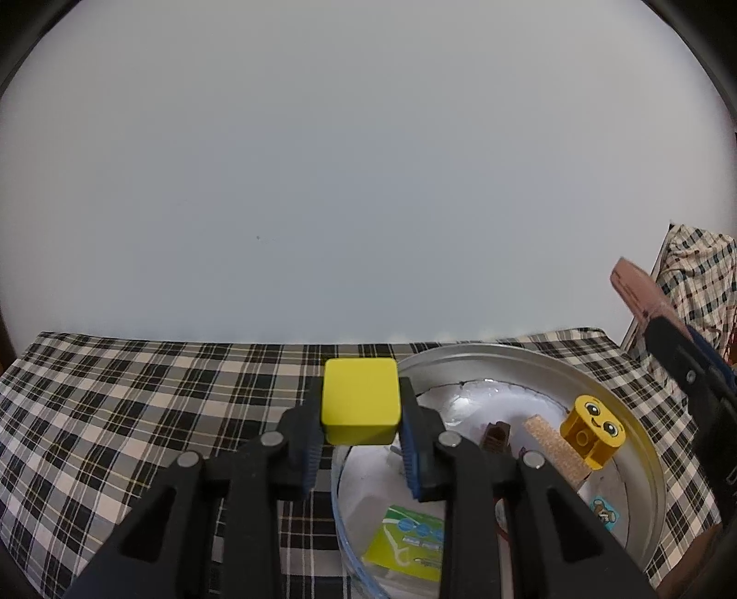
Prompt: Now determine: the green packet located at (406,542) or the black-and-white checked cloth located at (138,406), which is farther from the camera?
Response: the black-and-white checked cloth

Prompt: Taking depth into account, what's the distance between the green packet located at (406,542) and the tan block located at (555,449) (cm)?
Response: ~12.9 cm

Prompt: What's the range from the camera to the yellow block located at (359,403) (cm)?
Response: ~10.2 cm

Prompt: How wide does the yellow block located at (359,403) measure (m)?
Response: ~0.030 m

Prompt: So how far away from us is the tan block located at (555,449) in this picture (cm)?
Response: ~15.7 cm

